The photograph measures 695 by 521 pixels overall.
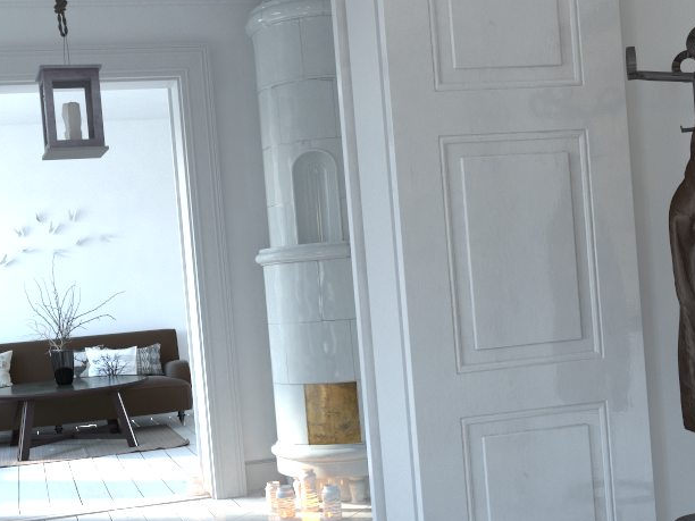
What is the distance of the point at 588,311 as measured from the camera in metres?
2.72

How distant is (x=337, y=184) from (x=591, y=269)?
102 inches

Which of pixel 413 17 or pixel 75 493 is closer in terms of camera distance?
pixel 413 17

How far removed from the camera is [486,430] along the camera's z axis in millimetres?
2611

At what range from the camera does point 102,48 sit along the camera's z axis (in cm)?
535

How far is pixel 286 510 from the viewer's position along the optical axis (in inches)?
189

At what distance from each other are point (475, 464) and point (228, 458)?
3.08 metres

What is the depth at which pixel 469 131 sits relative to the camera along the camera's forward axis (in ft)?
8.61

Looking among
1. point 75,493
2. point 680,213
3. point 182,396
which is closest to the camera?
point 680,213

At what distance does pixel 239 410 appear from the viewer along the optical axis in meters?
5.50

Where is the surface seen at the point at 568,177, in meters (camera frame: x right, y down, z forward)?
(0.57, -0.21, 2.71)

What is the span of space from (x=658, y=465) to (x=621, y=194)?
2.51ft

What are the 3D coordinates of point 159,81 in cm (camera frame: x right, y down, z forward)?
(-103, -98, 550)

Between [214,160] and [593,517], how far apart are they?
3.38 m

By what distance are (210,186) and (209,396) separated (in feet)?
3.78

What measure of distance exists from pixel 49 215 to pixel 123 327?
48.7 inches

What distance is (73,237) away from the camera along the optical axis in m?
9.15

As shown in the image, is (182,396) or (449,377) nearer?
(449,377)

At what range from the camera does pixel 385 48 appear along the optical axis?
8.41ft

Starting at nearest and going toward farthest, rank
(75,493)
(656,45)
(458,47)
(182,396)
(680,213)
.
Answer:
(680,213) → (458,47) → (656,45) → (75,493) → (182,396)

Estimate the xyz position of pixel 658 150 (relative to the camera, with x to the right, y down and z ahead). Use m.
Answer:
(0.86, -0.30, 2.90)

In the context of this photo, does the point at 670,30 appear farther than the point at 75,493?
No

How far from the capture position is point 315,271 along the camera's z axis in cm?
511
